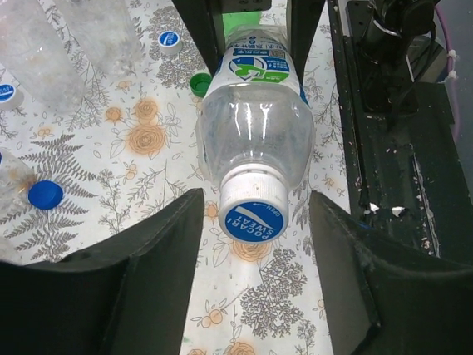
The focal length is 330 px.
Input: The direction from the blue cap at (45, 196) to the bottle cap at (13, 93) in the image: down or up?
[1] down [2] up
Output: 2
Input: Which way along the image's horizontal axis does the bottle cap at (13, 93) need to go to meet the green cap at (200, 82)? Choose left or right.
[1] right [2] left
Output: 1
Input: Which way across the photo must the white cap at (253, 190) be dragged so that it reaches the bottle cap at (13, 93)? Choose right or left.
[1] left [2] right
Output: 1
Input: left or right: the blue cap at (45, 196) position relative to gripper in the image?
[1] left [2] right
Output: 1
